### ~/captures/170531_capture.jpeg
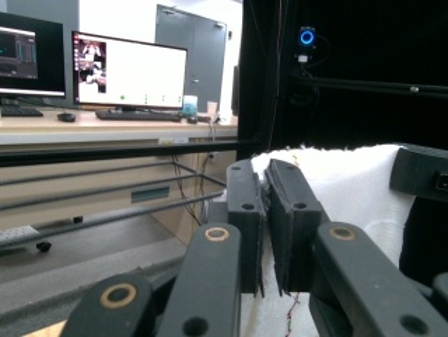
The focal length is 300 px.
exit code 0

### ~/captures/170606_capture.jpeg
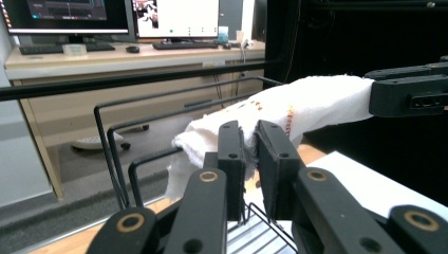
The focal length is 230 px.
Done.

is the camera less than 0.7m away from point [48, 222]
No.

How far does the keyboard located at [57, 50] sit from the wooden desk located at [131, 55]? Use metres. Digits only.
0.36

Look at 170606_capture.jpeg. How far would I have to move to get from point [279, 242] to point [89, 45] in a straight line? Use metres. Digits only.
1.45

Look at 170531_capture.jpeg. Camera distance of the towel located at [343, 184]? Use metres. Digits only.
0.15

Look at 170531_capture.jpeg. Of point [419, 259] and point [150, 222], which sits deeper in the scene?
point [150, 222]

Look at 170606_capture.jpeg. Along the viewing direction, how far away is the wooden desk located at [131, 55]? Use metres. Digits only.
1.24

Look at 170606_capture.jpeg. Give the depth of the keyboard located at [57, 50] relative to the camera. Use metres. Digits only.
1.17

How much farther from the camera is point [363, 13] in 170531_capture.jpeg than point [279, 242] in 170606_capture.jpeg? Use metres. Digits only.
0.84

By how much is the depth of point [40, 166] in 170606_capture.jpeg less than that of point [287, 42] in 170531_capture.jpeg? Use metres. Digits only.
0.26

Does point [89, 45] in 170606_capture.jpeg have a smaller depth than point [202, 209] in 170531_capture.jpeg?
Yes.

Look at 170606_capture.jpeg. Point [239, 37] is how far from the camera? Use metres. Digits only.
2.03

